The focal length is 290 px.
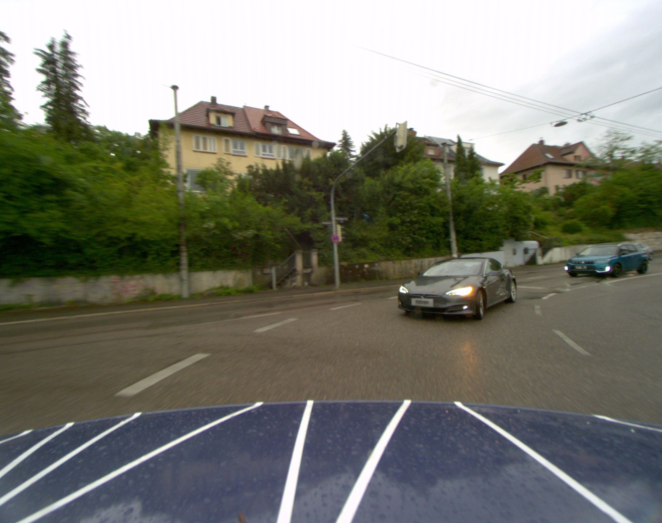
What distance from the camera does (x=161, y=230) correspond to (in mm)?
11410

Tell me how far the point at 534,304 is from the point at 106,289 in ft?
52.3

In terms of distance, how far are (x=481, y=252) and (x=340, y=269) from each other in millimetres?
12170

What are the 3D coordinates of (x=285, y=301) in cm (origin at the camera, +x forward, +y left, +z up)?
(1201, 193, -168)

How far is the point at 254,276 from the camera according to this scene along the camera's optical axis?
1534 cm

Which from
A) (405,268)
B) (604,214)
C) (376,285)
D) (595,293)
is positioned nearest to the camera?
(595,293)

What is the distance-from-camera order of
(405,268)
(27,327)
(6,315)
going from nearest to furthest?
1. (27,327)
2. (6,315)
3. (405,268)

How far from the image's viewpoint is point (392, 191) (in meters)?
19.0

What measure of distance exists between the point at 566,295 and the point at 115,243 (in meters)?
18.2

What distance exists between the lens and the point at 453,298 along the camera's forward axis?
6796 millimetres

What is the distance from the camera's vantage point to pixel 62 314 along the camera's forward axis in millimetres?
9395

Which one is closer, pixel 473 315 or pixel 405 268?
pixel 473 315

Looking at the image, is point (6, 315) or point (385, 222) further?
point (385, 222)

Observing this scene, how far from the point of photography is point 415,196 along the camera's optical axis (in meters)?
21.3

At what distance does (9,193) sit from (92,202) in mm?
2358

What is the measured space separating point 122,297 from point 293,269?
834 centimetres

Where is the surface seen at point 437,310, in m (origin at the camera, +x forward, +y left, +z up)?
(7.13, -2.53, -1.18)

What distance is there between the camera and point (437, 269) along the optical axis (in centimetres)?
2058

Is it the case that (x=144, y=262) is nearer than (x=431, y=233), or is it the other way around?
(x=144, y=262)

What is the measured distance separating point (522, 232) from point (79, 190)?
29.6 metres

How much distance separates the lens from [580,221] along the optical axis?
3340 centimetres

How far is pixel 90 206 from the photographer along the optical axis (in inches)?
407

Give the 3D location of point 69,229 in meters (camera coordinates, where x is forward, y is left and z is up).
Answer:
(9.74, 9.50, 1.16)
